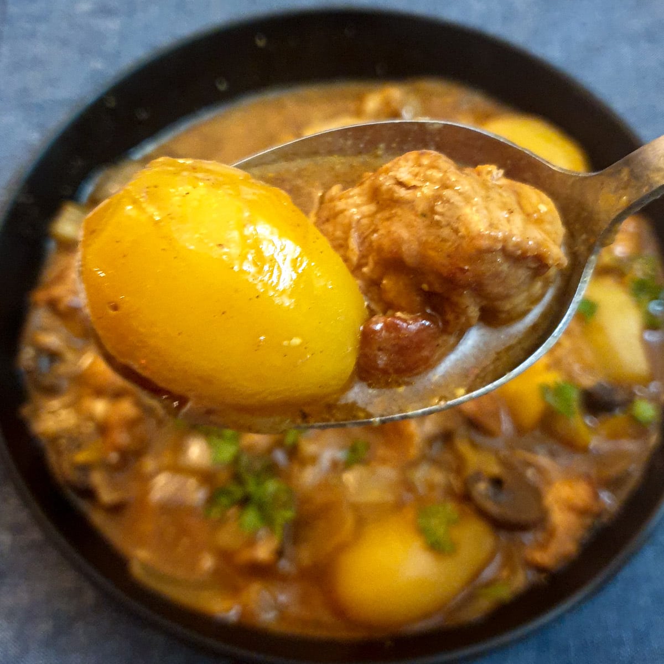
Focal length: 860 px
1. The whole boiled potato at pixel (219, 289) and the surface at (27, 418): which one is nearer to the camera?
The whole boiled potato at pixel (219, 289)
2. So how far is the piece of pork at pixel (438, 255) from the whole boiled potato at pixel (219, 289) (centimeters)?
3.4 centimeters
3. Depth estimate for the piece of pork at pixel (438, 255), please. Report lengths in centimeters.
13.3 centimeters
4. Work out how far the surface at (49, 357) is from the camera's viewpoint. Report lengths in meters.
0.187 meters
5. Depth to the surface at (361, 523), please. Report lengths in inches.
6.9 inches
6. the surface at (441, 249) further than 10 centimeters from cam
Yep
